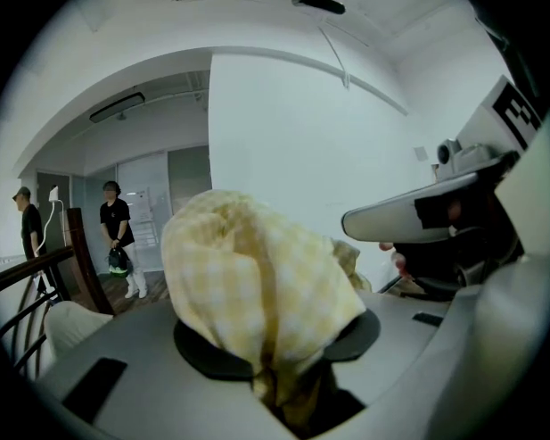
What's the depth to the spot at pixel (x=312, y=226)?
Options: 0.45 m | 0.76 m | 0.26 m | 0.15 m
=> 0.76 m
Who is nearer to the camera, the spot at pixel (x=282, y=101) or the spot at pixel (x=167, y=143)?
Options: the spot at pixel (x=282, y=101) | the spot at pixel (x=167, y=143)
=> the spot at pixel (x=282, y=101)
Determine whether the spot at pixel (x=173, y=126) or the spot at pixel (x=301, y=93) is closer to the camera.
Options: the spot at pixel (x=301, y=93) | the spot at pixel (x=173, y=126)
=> the spot at pixel (x=301, y=93)
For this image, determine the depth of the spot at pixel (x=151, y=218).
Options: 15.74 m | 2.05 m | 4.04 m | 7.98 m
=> 2.05 m
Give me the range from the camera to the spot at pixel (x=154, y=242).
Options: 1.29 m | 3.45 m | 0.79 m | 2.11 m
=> 2.11 m
